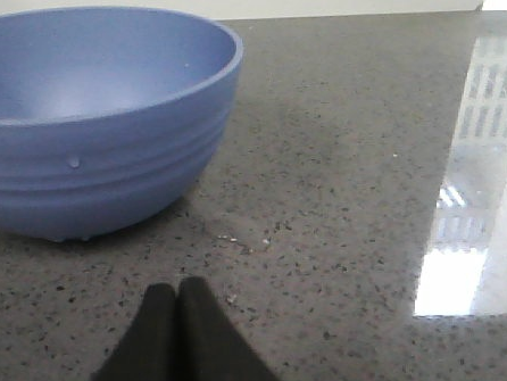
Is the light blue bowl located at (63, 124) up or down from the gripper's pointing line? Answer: Up
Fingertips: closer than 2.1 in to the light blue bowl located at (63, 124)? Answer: No
